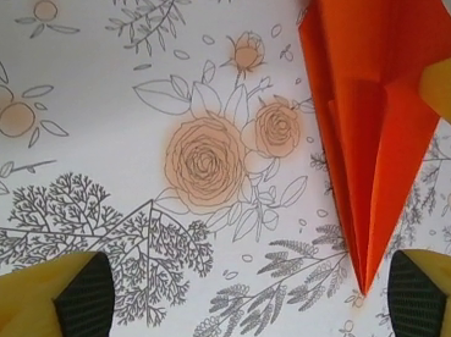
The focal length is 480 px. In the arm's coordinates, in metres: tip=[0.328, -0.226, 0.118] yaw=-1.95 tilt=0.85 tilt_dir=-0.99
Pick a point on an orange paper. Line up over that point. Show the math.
Orange paper: at (377, 25)
Where the gripper would land: (100, 239)
Error right in the picture ≈ 0.134 m
Error up in the picture ≈ 0.104 m
Picture right, in the arm's axes = (cos(yaw), sin(yaw)) = (cos(-1.95), sin(-1.95)) = (-0.370, -0.929)
Picture up, in the arm's axes = (-sin(yaw), cos(yaw)) = (0.929, -0.370)
Move = error right × picture right + error up × picture up = 0.134 × (-0.370, -0.929) + 0.104 × (0.929, -0.370) = (0.047, -0.163) m
Target = tip + move = (0.328, -0.226) + (0.047, -0.163) = (0.375, -0.389) m
Distance to move = √(0.047² + (-0.163)²) = 0.170 m
Lined up before moving (within 0.02 m)? 0.170 ≥ 0.02, so no
